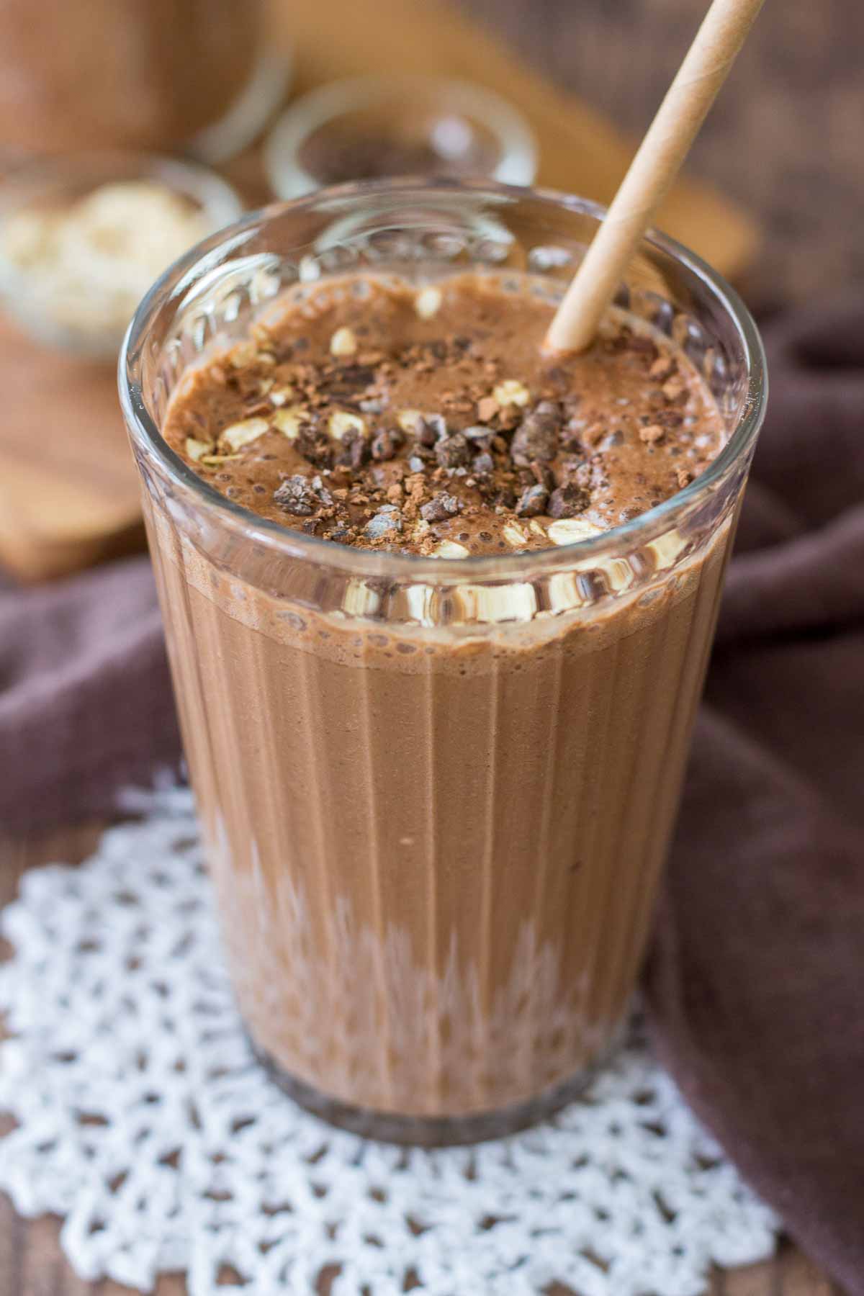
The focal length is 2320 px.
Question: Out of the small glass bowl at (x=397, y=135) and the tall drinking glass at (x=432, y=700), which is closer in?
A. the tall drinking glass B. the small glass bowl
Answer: A

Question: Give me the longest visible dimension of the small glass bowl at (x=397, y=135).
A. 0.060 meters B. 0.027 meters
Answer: A

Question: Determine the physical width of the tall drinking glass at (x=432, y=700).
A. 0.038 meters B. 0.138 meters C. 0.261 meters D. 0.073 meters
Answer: D

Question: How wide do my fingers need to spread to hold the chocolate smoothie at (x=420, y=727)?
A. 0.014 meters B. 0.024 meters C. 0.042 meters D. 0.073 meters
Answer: D

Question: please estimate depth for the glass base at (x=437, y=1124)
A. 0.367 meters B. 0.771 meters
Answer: A

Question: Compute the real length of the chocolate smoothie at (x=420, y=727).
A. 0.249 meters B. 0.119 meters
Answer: B

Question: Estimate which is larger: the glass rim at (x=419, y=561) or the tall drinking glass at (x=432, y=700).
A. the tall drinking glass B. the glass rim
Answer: A

